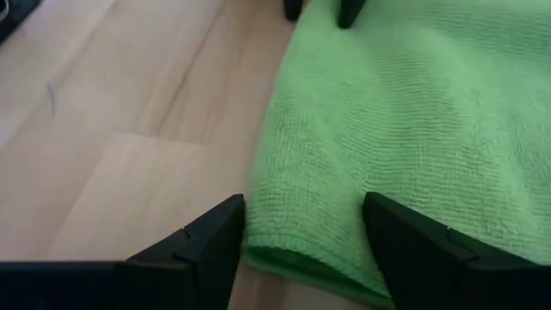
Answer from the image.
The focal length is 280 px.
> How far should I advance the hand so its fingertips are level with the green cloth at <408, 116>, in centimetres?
2.9 centimetres.
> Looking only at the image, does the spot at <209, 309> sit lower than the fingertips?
Yes.
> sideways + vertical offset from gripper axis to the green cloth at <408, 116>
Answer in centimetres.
Right 5.0 centimetres, up 2.9 centimetres.
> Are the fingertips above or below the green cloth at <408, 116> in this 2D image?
Below.
